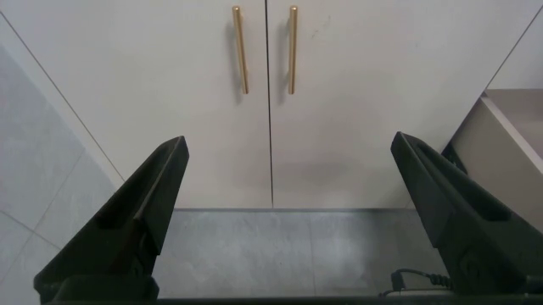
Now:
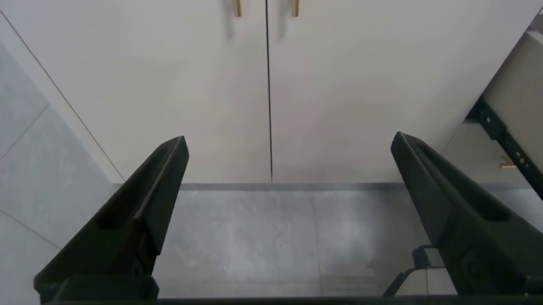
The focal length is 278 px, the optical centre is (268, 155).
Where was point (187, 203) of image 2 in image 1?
[196, 224]
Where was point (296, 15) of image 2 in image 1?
[293, 90]
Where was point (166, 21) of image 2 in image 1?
[187, 92]
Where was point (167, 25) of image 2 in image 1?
[187, 95]
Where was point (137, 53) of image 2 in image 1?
[162, 114]
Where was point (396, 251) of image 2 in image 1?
[382, 268]
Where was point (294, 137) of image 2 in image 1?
[292, 173]
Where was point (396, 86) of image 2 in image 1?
[378, 136]
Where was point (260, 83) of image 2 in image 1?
[263, 134]
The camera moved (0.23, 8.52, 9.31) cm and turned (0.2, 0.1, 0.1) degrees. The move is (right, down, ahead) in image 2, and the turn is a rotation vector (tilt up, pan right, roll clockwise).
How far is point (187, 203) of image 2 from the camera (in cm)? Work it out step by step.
Same point in image 1: (196, 224)
Lens distortion: small
Without the rotation = (196, 224) rotated by (-0.2, -0.1, -0.1) degrees = (196, 225)
Disparity in y = 225 − 203 = 22 px
Pixels from centre = 225 − 155 = 70 px
Depth = (focal length × move down − pixels from centre × move ahead) / disparity = (278 × 8.52 − 70 × 9.31) / 22 = (2368.56 − 651.7) / 22 = 1716.86 / 22 = 78.0 cm
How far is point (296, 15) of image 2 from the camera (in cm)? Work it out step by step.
Same point in image 1: (293, 90)
Lens distortion: small
Without the rotation = (293, 90) rotated by (-0.2, -0.1, -0.1) degrees = (292, 91)
Disparity in y = 91 − 15 = 76 px
Pixels from centre = 91 − 155 = -64 px
Depth = (focal length × move down − pixels from centre × move ahead) / disparity = (278 × 8.52 − (-64) × 9.31) / 76 = (2368.56 − (-595.84)) / 76 = 2964.4 / 76 = 39.0 cm
